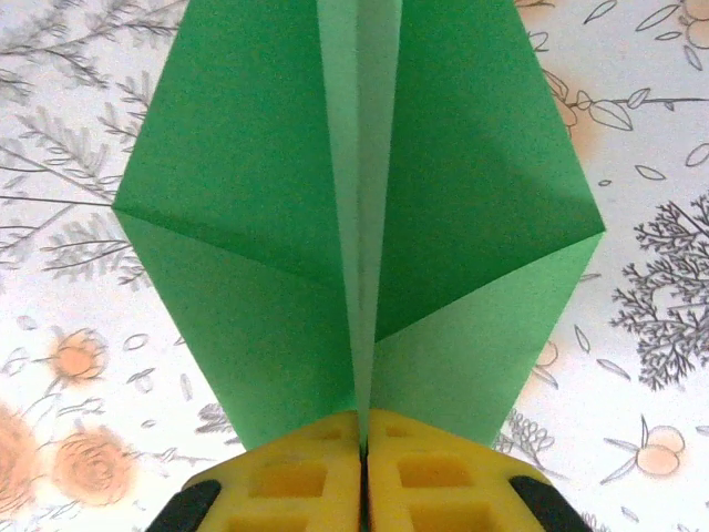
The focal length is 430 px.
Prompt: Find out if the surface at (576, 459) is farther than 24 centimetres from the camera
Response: No.

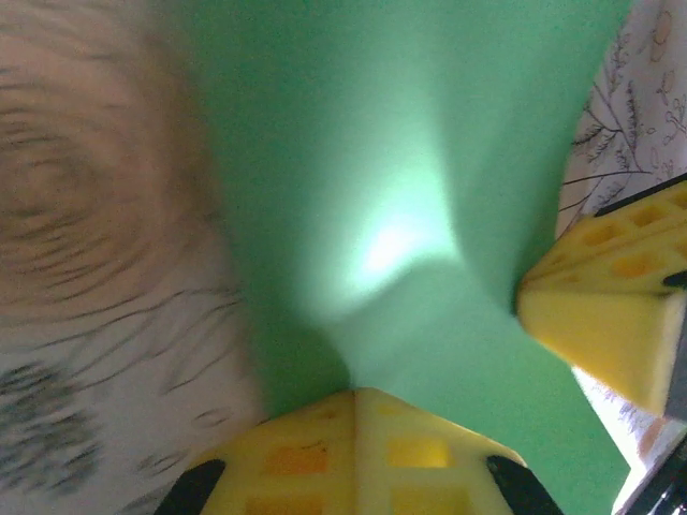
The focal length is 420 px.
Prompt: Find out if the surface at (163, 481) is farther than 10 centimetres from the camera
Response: No.

